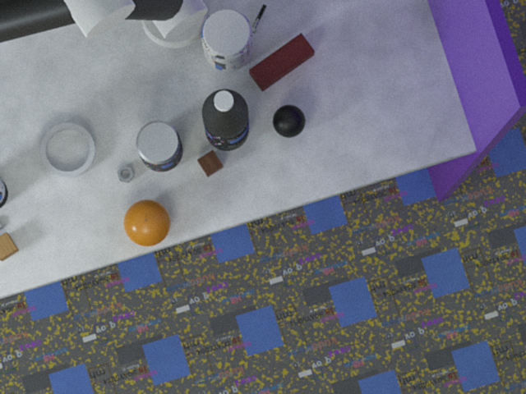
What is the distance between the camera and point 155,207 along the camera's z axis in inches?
121.11

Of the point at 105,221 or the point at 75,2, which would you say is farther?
the point at 105,221

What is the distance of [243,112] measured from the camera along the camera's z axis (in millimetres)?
2954

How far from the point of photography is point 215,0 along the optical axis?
3.182 metres

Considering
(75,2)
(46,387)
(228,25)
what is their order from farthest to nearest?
(46,387)
(228,25)
(75,2)

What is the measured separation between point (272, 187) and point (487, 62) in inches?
20.37

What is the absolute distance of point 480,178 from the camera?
386.9 cm

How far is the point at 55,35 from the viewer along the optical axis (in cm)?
317.5

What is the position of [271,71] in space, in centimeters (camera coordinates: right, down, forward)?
(1.5, -21.4, 312.5)

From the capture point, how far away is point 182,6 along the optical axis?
3.016m

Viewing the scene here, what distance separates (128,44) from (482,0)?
2.447 feet

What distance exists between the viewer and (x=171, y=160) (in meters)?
3.047

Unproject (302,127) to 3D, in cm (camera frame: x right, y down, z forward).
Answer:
(6.7, -11.8, 311.6)

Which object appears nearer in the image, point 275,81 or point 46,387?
point 275,81

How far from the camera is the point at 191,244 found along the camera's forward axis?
151.65 inches

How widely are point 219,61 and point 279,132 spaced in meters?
0.161

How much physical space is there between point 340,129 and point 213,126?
11.57 inches

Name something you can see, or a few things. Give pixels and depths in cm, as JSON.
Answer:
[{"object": "cube", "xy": [209, 163], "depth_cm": 311.7}]
